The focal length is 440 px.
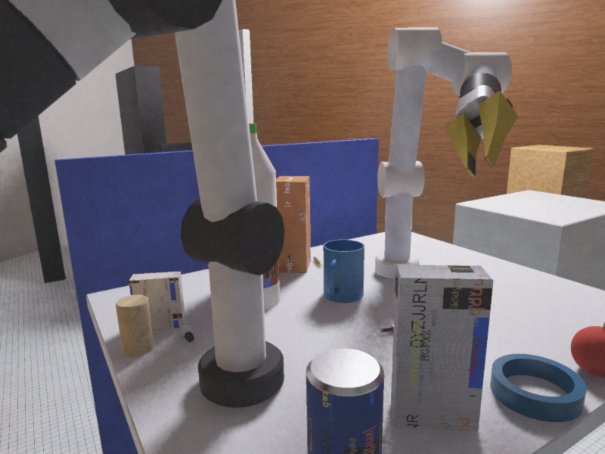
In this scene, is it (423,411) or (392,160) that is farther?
(392,160)

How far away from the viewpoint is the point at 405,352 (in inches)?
17.74

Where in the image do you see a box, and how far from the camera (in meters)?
[294,222], 0.896 meters

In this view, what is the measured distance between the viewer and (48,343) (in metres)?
2.115

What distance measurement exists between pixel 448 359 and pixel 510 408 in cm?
12.3

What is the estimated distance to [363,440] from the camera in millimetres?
356

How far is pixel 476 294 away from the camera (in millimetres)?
427

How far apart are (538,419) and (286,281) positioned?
50.5cm

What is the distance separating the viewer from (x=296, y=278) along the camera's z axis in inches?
35.31

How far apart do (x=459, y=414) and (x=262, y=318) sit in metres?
0.239

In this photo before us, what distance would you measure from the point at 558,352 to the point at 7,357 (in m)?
2.228

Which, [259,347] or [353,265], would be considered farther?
[353,265]

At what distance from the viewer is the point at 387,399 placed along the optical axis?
20.45 inches

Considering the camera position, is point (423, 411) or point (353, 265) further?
point (353, 265)

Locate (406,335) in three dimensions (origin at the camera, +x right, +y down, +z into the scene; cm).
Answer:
(10.5, 11.0, 44.6)

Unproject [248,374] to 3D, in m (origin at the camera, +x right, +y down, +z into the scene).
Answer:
(-0.063, 0.172, 0.513)

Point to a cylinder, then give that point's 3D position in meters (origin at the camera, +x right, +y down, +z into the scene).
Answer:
(134,325), at (-0.231, 0.136, 0.608)

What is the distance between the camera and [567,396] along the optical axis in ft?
1.580

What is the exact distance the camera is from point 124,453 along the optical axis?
107.0cm
